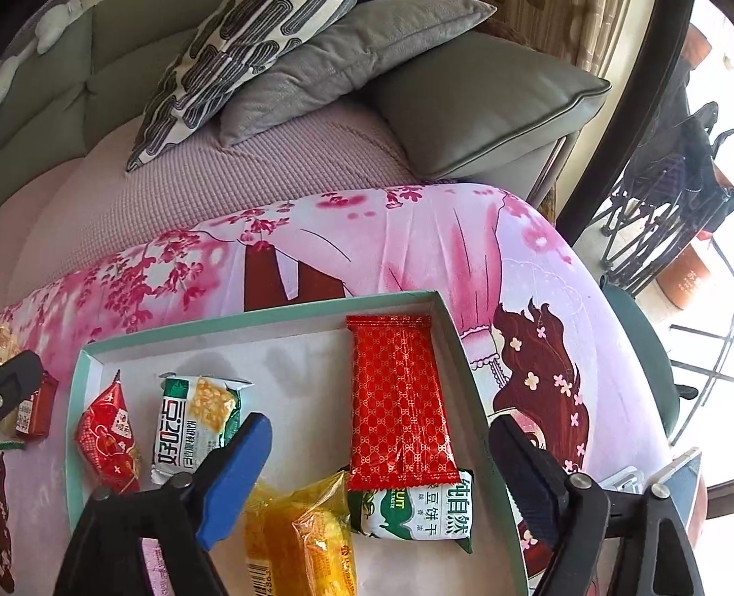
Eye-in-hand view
Question: Which of these is closer to the viewer: the white-and-green biscuit packet at (418, 513) or the yellow packet at (306, 546)?
Answer: The yellow packet is nearer the lens.

Question: Depth reading at the long red patterned packet at (397, 404)?
Answer: 0.173 m from the camera.

Question: Find the depth of the green-and-white packet at (195, 424).
Answer: That's 0.154 m.

Question: Let me know the depth of pixel (349, 484).
Answer: Roughly 0.139 m.

Question: Estimate the true distance between pixel (280, 294) and pixel (546, 262).
Answer: Best guess: 0.249 m.

Question: Hey, which is nearer the camera, pixel (326, 328) or pixel (546, 262)?
Answer: Pixel (326, 328), it seems.

